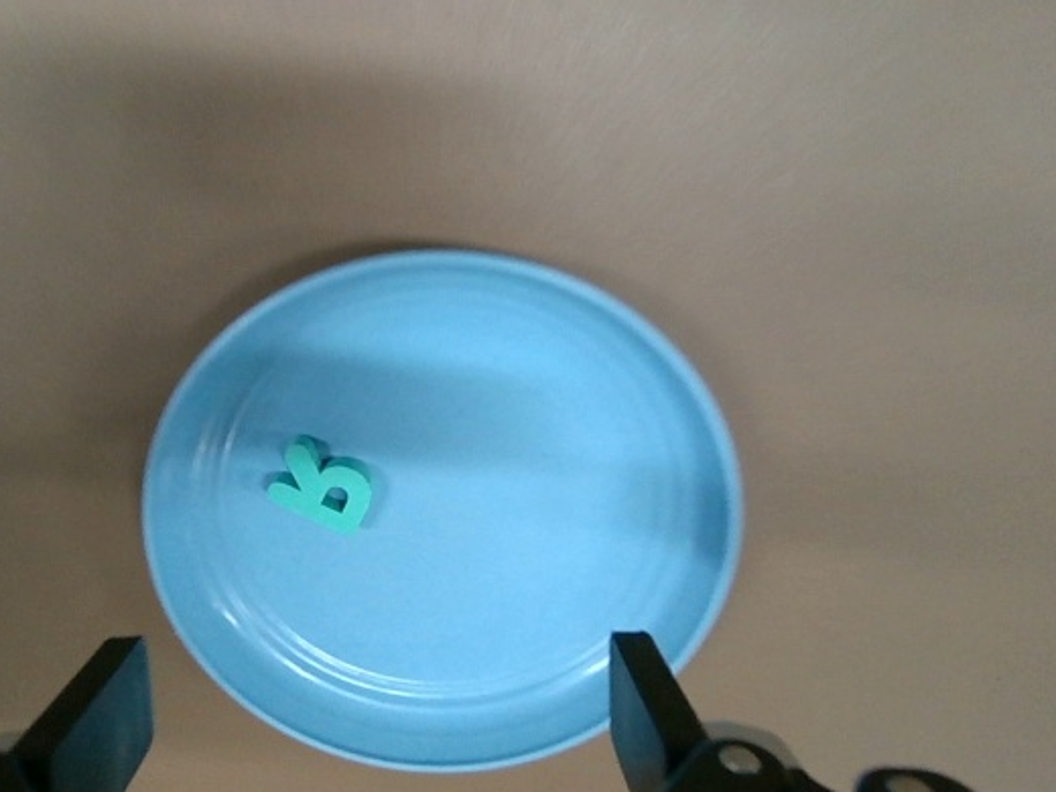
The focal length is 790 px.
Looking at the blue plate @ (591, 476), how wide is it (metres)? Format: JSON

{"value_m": 0.197}

